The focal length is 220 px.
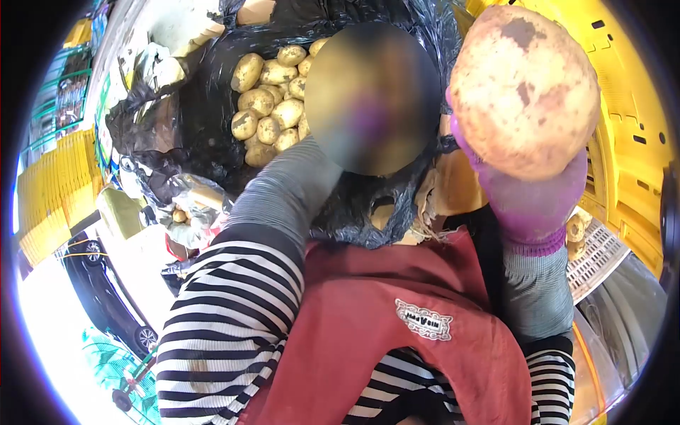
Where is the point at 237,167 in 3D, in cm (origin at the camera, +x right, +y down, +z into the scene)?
(-25.0, -11.2, 44.7)

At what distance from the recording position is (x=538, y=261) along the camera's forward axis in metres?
0.144

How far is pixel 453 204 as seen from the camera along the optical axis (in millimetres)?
259

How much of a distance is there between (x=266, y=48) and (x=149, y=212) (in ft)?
2.885

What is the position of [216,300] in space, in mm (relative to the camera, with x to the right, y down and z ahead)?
(-91, 59, 124)

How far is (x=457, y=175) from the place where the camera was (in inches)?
9.49

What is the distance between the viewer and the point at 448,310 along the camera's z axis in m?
0.187

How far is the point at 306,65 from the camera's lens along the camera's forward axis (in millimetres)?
459

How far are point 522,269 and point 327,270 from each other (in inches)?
11.32

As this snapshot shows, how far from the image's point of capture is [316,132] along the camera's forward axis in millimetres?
493

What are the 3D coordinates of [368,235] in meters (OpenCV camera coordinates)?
(0.031, 0.027, 0.313)

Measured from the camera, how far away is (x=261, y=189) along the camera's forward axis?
0.225 meters

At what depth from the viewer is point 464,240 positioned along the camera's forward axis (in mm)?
320

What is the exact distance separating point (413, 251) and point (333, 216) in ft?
0.454

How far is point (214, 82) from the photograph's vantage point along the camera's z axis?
1.184 feet
